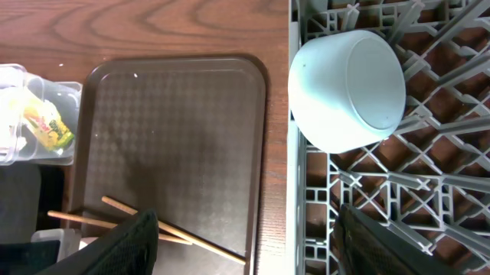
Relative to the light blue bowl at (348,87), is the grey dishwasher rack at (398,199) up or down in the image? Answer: down
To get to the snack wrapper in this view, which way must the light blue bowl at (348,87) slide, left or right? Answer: left
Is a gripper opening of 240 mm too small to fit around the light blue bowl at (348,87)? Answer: no
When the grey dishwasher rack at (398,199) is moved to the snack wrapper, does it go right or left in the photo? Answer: left
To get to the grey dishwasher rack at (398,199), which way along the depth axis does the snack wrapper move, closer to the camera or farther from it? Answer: closer
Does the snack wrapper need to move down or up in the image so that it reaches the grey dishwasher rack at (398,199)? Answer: down
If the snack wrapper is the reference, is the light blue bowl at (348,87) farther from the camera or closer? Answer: closer
